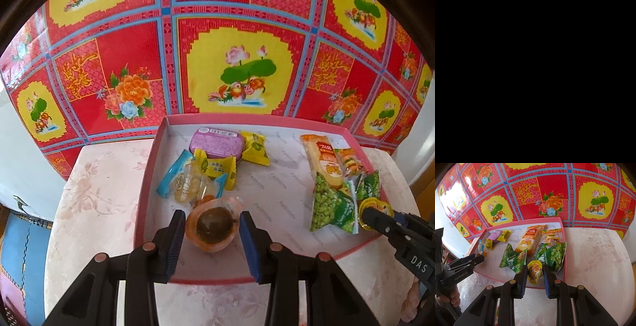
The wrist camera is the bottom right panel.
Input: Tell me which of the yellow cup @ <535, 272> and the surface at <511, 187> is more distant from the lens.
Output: The surface at <511, 187>
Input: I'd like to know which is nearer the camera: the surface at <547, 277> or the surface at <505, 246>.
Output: The surface at <547, 277>
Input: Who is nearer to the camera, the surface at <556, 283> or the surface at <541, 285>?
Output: The surface at <556, 283>
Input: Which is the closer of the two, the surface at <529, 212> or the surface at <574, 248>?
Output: The surface at <574, 248>
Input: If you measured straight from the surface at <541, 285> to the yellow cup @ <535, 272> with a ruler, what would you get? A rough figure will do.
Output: 4 centimeters
